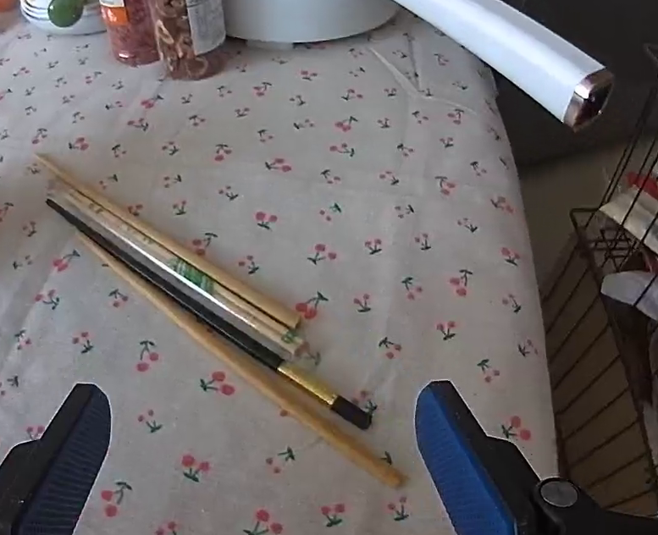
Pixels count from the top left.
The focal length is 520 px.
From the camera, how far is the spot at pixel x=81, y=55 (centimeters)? 41.2 cm
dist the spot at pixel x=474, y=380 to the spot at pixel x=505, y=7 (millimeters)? 224 mm
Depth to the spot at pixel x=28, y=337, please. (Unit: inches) 10.0 in
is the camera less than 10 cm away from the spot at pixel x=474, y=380 no
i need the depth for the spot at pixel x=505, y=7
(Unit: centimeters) 28.6 cm
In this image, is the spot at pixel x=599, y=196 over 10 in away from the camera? yes
